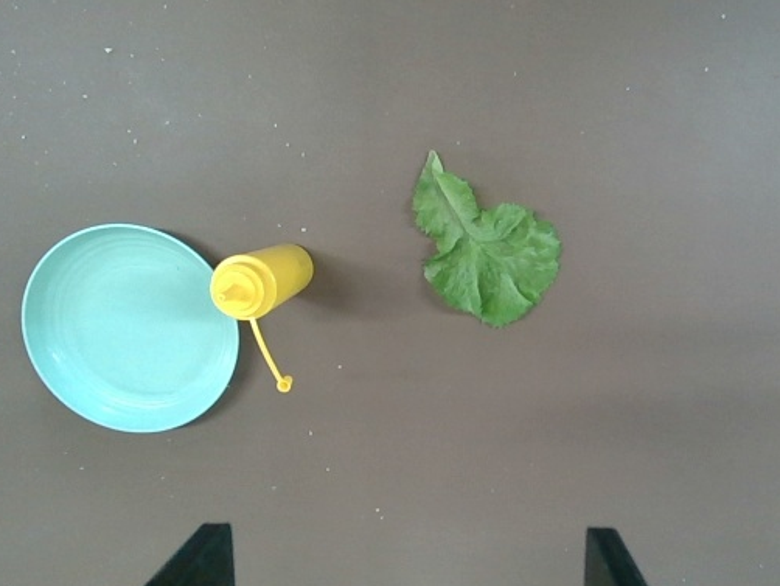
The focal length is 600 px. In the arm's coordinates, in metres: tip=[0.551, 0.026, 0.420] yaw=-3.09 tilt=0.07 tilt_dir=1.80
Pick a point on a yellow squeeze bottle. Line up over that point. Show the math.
Yellow squeeze bottle: pixel (252, 282)
Where the gripper would land: (433, 305)
Gap right in the picture ≈ -0.124 m
Gap up in the picture ≈ 0.042 m
Picture right, in the arm's axes = (cos(yaw), sin(yaw)) = (cos(-3.09), sin(-3.09)) = (-0.999, -0.052)
Picture up, in the arm's axes = (-sin(yaw), cos(yaw)) = (0.052, -0.999)
Move = gap right · picture right + gap up · picture up = -0.124 · (-0.999, -0.052) + 0.042 · (0.052, -0.999) = (0.126, -0.036) m
New position = tip + move = (0.551, 0.026) + (0.126, -0.036) = (0.677, -0.010) m
Distance to move = √(0.126² + (-0.036)²) = 0.131 m
Lined up already (within 0.02 m)? 0.131 ≥ 0.02, so no
